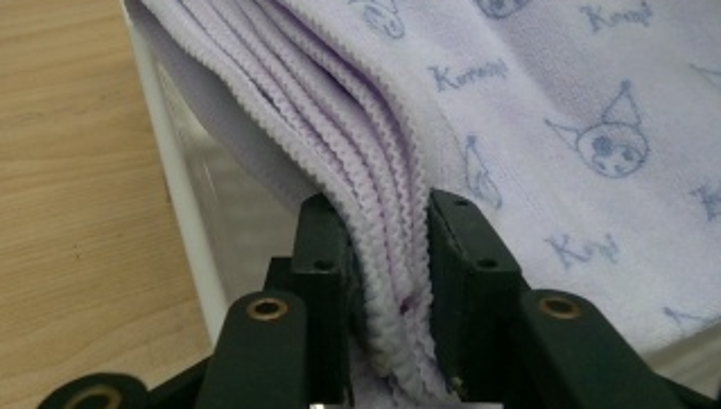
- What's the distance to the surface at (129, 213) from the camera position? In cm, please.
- 22.3 centimetres
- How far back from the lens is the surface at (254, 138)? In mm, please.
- 106 millimetres
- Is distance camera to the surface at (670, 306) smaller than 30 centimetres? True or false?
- true
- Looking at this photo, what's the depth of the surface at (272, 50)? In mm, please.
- 110 millimetres
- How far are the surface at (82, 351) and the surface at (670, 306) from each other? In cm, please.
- 19.8 centimetres
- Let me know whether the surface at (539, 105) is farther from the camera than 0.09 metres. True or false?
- true
